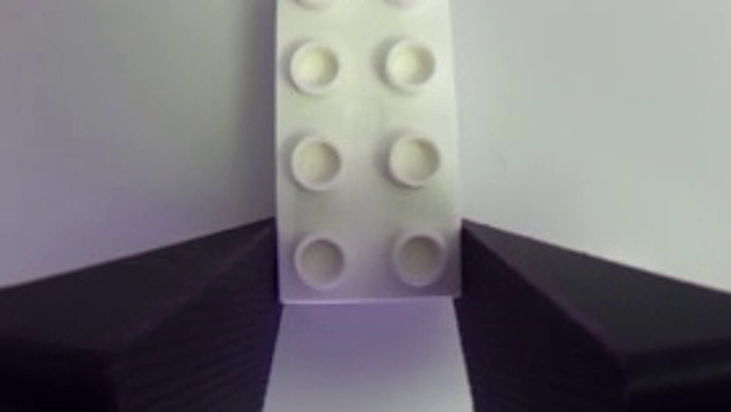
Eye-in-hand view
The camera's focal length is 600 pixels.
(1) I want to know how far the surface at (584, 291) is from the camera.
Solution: I'd estimate 2.5in.
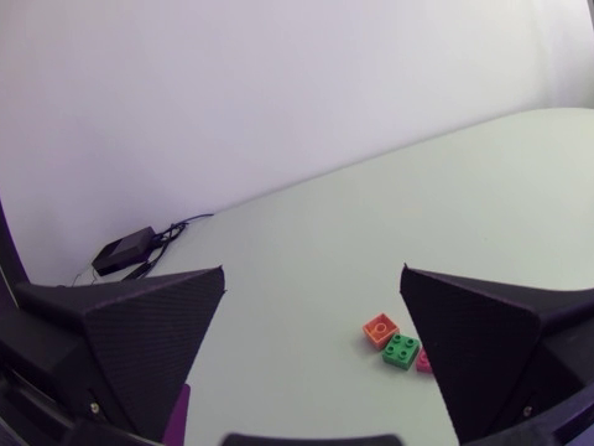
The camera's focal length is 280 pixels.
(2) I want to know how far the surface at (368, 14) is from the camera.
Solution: I'd estimate 22.1in.
